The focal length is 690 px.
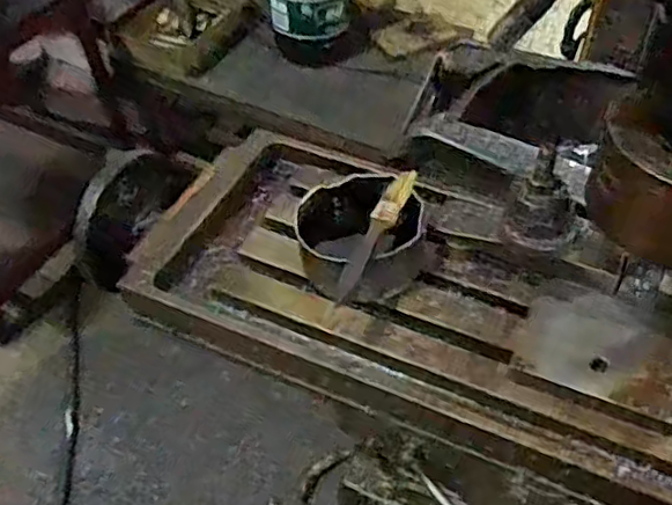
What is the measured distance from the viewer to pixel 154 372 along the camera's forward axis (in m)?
1.556

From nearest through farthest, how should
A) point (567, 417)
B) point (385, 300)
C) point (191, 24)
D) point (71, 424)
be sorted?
point (567, 417) < point (385, 300) < point (71, 424) < point (191, 24)

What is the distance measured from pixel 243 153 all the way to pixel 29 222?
126.0 cm

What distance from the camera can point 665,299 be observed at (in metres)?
0.546

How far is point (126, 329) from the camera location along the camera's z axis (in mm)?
1600

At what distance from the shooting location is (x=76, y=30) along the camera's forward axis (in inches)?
68.80

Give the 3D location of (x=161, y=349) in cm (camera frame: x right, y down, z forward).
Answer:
(-39.1, 21.9, 158.3)

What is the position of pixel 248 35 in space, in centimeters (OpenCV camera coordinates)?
(-20.6, -51.6, 168.9)

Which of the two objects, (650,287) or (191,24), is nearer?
(650,287)

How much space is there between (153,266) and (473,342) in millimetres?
295

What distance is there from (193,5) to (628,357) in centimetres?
144.6

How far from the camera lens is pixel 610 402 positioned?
508mm

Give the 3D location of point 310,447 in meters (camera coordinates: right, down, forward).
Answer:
(-0.050, 0.401, 1.412)

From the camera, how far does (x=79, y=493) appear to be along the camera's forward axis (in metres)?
1.403

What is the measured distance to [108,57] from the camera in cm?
185.1

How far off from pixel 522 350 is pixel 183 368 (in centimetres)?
114.7

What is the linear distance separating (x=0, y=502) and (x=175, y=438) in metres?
0.354

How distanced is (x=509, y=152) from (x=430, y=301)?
202 millimetres

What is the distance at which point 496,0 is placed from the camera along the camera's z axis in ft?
5.464

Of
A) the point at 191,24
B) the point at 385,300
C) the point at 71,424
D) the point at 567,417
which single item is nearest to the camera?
the point at 567,417

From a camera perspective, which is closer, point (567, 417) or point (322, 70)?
point (567, 417)

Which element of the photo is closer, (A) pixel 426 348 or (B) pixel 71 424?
(A) pixel 426 348

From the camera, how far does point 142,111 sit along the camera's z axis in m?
1.964
